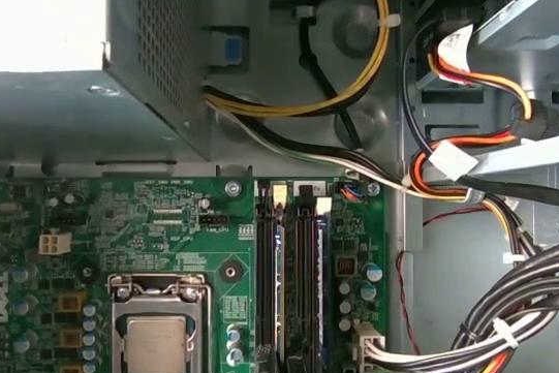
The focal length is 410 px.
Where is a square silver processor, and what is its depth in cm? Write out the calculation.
Pixel: (155, 348)
Edges: (125, 348), (185, 348)
Apparent size = 185 - 125 = 60 px
Real size ≈ 3.0 cm
Distance = focal length · real size / apparent size = 410 · 3.0 / 60 = 20.5 cm
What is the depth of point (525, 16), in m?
0.13
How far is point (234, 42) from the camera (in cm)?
22.4
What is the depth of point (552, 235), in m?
0.16
